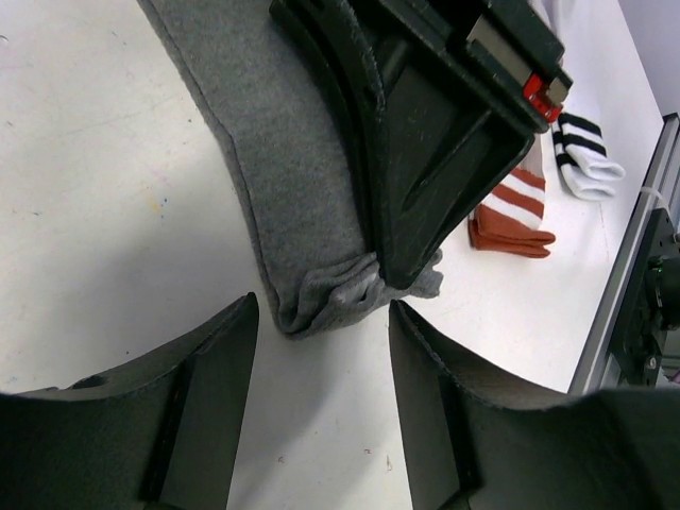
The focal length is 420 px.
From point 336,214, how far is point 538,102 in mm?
87

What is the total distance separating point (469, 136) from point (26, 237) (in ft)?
0.490

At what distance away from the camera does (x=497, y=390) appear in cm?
7.2

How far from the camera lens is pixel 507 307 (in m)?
0.257

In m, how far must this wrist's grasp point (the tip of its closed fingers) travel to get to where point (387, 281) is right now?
0.037

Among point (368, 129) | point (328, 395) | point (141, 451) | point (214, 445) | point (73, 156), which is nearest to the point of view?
point (141, 451)

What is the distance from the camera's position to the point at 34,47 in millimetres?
126

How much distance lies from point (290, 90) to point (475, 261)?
0.142 metres

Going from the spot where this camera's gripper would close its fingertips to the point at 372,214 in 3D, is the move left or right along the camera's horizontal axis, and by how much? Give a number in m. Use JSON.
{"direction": "right", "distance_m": 0.020}

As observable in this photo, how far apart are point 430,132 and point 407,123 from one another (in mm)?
11

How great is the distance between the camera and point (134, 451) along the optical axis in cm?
6.3

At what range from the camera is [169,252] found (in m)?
0.143

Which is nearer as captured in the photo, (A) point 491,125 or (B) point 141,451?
(B) point 141,451

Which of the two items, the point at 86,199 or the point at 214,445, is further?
the point at 86,199

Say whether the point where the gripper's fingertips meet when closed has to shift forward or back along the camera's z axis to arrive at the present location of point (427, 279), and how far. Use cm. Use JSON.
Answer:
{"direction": "forward", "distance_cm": 4.5}

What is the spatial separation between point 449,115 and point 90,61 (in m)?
0.126

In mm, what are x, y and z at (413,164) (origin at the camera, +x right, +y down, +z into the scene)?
(29, -36, 159)

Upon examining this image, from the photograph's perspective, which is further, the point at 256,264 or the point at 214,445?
the point at 256,264

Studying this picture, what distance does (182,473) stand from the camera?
0.268 ft

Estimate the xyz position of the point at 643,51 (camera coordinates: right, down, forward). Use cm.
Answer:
(37.1, -25.1, 50.1)

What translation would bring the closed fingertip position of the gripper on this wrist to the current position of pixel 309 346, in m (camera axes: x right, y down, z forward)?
(-0.006, 0.019, 0.022)

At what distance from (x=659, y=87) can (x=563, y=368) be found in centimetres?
44.4

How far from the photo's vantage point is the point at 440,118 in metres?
0.156

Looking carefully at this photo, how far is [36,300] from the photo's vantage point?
0.390 feet

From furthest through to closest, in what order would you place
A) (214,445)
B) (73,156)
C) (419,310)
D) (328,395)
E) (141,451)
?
(419,310), (328,395), (73,156), (214,445), (141,451)

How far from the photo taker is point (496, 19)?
5.08 inches

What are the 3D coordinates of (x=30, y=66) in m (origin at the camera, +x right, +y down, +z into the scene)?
(-0.093, -0.058, 0.125)
